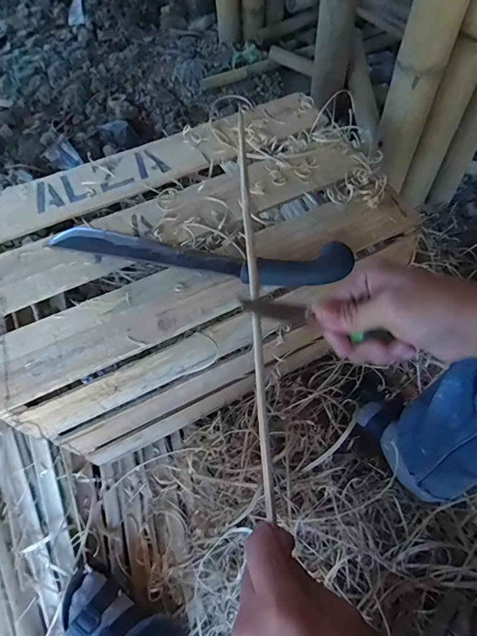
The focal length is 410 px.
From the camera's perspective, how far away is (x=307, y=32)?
1.377m

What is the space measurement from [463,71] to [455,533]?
78.4 centimetres

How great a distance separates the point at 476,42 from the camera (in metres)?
0.645

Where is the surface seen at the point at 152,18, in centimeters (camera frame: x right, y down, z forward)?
(-31.0, -108.6, 146.8)

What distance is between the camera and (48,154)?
46.76 inches

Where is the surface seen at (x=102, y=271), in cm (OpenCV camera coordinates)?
(-17.6, -6.0, 52.5)

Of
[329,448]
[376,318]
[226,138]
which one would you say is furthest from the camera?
[329,448]

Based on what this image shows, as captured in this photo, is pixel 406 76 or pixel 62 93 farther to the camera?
pixel 62 93

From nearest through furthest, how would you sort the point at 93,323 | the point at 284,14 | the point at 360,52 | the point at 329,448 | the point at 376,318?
the point at 376,318, the point at 93,323, the point at 329,448, the point at 360,52, the point at 284,14

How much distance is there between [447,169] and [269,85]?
0.656 metres

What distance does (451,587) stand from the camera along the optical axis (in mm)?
665

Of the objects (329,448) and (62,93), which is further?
(62,93)

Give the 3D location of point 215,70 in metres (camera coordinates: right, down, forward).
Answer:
(-0.073, -0.805, 1.315)

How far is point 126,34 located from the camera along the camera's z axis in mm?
1437

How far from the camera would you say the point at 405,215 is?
0.554 metres

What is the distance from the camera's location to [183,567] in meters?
0.679

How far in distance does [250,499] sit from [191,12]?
5.529ft

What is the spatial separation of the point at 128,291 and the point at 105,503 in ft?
1.465

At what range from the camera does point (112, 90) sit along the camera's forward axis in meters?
1.303

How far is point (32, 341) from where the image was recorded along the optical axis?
1.591 feet

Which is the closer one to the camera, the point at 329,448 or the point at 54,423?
the point at 54,423

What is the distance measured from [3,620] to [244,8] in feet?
5.608

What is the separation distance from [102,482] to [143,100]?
1.138m
